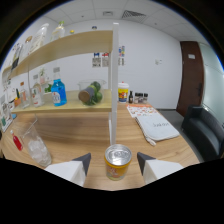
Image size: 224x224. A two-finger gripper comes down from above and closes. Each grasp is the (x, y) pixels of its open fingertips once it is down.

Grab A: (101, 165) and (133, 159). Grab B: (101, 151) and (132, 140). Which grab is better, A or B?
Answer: A

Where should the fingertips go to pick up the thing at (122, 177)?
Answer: [[100, 159], [134, 162]]

